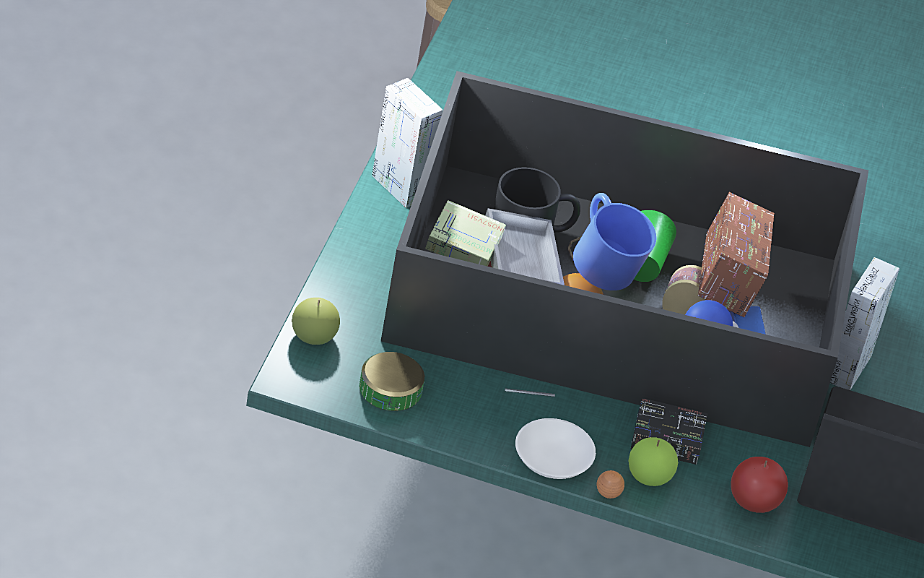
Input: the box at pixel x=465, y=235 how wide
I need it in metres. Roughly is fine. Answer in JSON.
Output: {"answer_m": 0.1}
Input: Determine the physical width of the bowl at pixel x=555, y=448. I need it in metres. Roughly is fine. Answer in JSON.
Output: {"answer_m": 0.1}
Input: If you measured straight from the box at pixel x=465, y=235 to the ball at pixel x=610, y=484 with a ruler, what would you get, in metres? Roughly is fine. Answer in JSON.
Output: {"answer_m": 0.4}
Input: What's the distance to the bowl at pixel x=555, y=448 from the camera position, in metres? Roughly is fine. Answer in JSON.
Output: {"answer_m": 4.1}
